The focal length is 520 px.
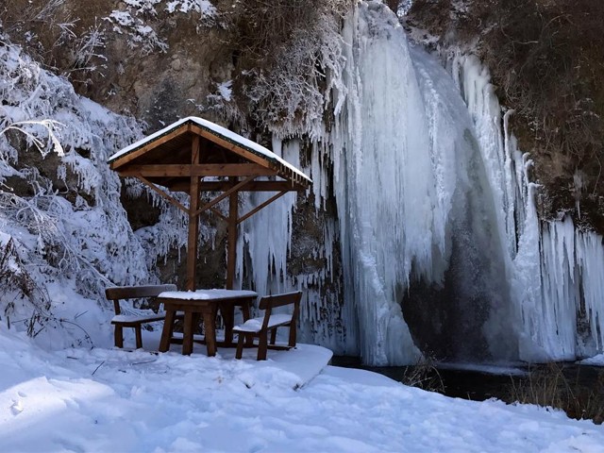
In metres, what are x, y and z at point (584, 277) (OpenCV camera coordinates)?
(6.75, 1.23, 12.38)

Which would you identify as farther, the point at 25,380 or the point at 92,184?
the point at 92,184

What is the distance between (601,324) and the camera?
490 inches

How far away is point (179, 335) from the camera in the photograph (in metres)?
7.42

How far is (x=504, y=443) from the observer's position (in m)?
3.78

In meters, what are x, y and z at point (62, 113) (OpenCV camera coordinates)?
(-3.88, -1.83, 8.42)

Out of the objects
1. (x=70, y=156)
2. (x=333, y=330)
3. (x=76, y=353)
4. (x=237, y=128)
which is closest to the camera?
(x=76, y=353)

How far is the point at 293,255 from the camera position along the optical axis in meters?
13.2

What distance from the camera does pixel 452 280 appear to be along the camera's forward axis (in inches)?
514

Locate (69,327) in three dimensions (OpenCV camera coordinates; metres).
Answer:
(-2.93, 1.28, 6.54)

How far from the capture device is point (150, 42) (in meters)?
10.6

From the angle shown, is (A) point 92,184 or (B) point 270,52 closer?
(A) point 92,184

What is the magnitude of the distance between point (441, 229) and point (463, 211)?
2.88 ft

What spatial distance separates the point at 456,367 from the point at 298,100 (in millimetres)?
6955

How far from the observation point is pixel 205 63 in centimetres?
1115

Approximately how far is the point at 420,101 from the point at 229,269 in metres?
7.33

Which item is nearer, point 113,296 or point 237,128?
point 113,296

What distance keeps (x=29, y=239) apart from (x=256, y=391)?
4.09 m

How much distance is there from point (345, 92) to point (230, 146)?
6.35 meters

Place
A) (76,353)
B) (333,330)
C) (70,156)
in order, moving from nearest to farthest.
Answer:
(76,353) → (70,156) → (333,330)

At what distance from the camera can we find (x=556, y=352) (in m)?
12.1

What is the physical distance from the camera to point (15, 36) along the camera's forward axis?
8.94 meters

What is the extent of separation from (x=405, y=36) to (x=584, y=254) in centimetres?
699
